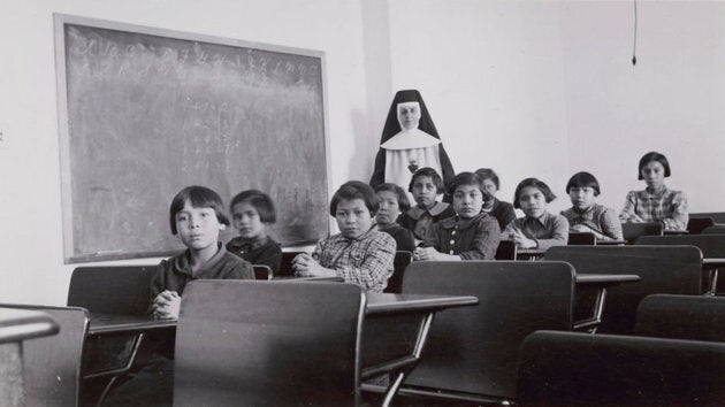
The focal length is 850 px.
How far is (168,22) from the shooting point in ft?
16.1

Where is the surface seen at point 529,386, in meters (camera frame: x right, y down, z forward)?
(0.22, 0.24, 1.13)

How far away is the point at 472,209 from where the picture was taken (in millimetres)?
4473

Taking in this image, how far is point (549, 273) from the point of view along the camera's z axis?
6.45 ft

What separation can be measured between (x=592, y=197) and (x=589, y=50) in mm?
2485

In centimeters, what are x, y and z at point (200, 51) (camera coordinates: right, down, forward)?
(-97, -92, 509)

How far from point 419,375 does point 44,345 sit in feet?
2.96

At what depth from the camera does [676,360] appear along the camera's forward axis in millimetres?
1015

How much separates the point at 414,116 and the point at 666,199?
2.48m

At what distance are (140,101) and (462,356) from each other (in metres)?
3.21

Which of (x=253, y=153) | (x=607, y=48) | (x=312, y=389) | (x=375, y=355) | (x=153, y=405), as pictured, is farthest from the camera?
(x=607, y=48)

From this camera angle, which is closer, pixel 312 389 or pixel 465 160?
pixel 312 389

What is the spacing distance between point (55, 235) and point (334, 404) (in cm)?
332

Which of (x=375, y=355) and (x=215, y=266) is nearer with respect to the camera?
(x=375, y=355)

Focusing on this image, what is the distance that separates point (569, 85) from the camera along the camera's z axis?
834cm

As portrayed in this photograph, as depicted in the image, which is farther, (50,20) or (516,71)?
(516,71)

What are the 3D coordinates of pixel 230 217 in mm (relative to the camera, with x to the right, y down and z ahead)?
(-791, 86, 5086)

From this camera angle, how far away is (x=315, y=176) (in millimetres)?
5797

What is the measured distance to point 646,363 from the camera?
105 cm

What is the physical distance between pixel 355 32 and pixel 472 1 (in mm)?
1406

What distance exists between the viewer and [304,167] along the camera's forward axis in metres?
5.71

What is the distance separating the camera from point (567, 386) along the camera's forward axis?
3.61 ft

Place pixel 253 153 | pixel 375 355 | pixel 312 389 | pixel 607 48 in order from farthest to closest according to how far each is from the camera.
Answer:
pixel 607 48 → pixel 253 153 → pixel 375 355 → pixel 312 389
